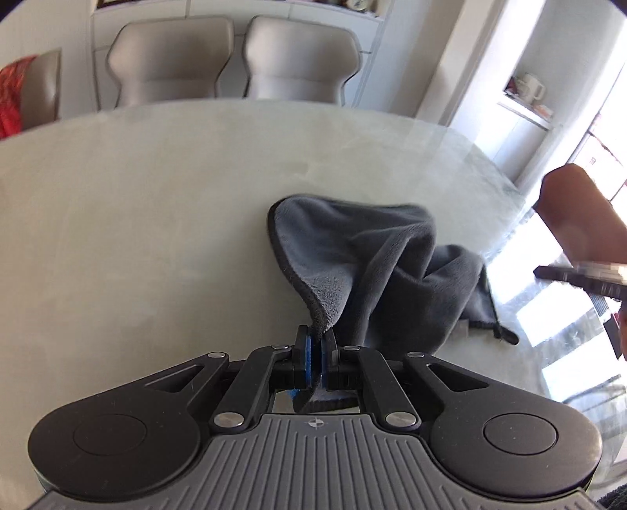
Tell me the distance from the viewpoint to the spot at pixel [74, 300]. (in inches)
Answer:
8 inches.
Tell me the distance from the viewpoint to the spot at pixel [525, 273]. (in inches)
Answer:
15 inches.
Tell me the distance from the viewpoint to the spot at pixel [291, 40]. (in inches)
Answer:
33 inches.
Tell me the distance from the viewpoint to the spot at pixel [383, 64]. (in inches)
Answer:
46 inches.
